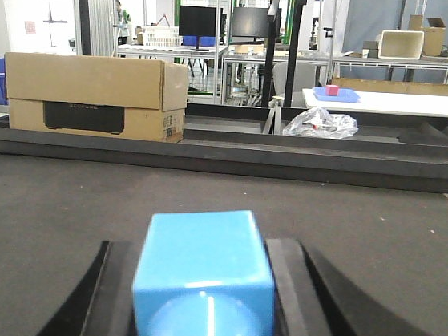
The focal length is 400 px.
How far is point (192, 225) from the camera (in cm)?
11.2
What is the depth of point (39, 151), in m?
1.129
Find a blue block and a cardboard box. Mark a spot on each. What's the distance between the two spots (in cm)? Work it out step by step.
Blue block: pixel (203, 283), depth ≈ 8.6 cm
Cardboard box: pixel (143, 124), depth ≈ 106.7 cm
Gap across the image ≈ 20.0 cm
Depth gap = 106.7 - 8.6 = 98.1 cm
Total distance = sqrt(gap across the image^2 + depth gap^2) = sqrt(20.0^2 + 98.1^2) = 100.1 cm
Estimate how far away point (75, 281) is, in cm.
61.1
